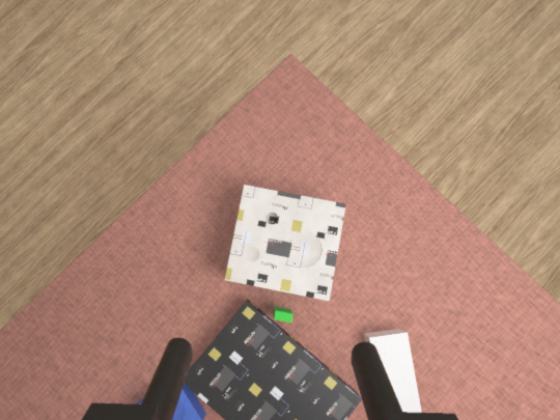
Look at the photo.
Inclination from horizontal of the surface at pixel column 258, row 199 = 0 deg
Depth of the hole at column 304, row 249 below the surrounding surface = 0.3 centimeters
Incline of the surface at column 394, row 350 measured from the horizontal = 0 deg
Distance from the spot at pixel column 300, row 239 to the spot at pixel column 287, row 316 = 10.2 centimeters
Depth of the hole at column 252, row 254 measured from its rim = 0.4 centimeters
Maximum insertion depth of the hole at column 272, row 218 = 1.3 centimeters
